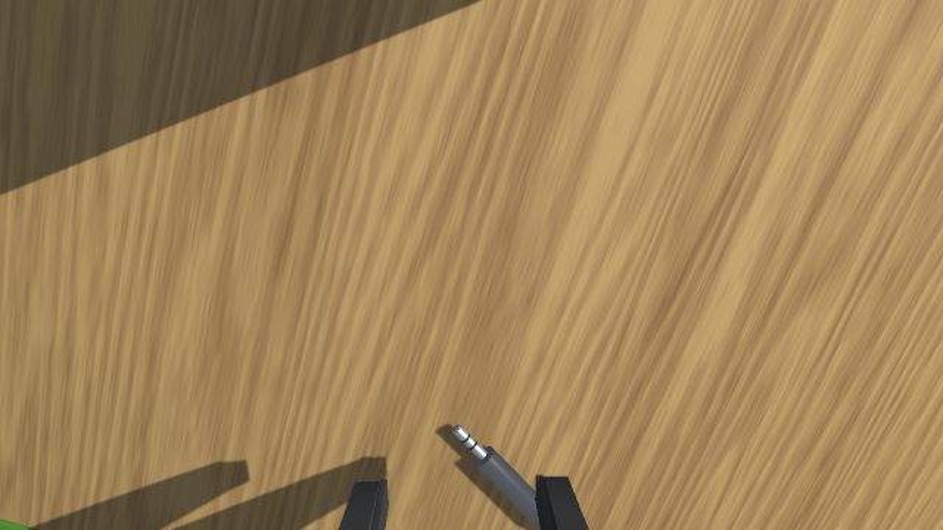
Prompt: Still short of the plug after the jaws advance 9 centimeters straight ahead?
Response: no

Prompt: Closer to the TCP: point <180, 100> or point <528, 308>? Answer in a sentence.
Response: Measured against point <180, 100> and point <528, 308>, the gripper tips sit closer to point <528, 308>.

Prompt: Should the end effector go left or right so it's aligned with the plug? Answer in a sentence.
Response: To grasp the plug, the jaws have to slide right.

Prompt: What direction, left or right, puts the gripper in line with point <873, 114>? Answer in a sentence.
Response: With respect to the fingers, point <873, 114> is located on the right.

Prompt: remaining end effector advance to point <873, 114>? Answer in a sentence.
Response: Depth-wise, along the approach, point <873, 114> lies in front of the fingers by 4.7 centimeters.

